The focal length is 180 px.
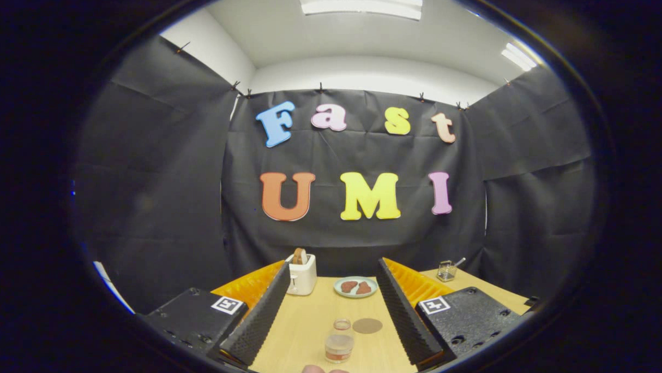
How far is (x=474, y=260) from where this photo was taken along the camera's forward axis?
87.8cm

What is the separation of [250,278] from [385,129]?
121.4cm

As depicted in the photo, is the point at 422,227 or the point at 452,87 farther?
the point at 452,87

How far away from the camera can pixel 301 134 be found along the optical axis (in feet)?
3.58

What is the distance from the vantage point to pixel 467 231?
933 mm

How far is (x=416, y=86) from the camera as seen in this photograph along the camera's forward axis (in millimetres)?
1368

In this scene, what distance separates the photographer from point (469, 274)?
63.0cm

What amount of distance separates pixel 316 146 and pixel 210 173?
66.0 cm

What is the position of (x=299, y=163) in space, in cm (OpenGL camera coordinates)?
(-18.5, 15.6, -103.5)

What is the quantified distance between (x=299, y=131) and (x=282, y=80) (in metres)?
1.08

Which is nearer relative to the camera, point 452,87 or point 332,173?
point 332,173

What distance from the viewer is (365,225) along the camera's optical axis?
93.7cm

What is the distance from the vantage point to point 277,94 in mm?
1186

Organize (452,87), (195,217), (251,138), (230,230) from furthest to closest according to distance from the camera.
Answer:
(452,87), (251,138), (230,230), (195,217)

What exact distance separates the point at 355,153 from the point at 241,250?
96.2 centimetres

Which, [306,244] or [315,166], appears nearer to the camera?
[306,244]

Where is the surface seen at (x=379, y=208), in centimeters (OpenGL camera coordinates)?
(26.9, -13.8, -96.4)

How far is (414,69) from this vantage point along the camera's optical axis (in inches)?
58.57

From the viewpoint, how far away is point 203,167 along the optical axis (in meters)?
0.80

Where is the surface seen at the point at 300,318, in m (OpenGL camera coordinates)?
(-0.107, -0.516, -0.442)

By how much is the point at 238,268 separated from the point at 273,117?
1.16 m

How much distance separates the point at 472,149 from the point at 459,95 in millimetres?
932

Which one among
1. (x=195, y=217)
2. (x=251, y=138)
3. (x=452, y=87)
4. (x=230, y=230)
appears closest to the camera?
(x=195, y=217)
